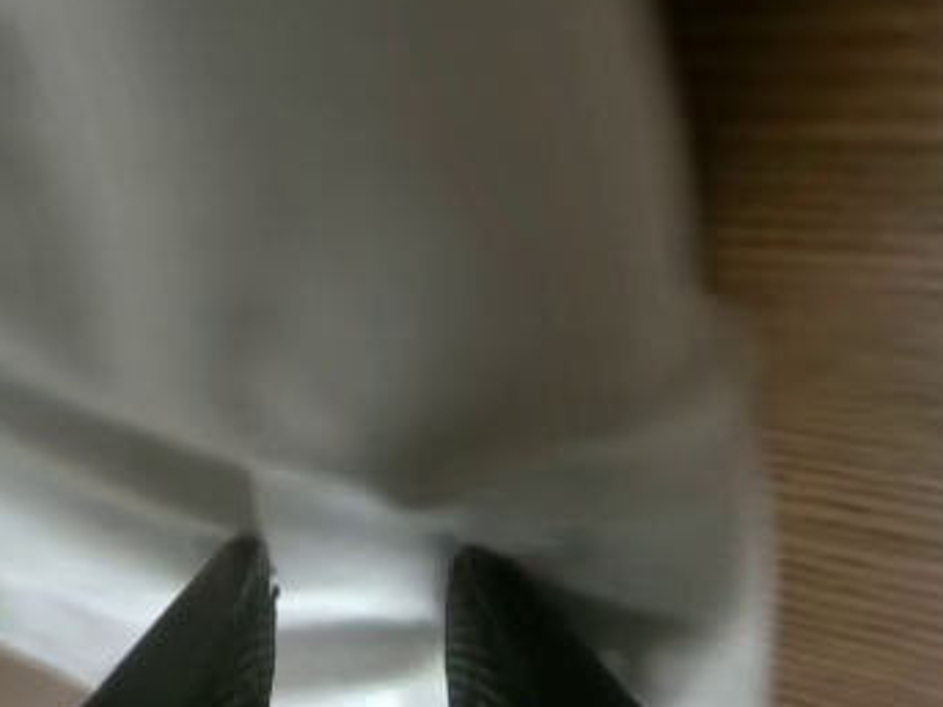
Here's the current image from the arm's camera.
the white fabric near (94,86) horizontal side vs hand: left
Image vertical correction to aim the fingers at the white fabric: up
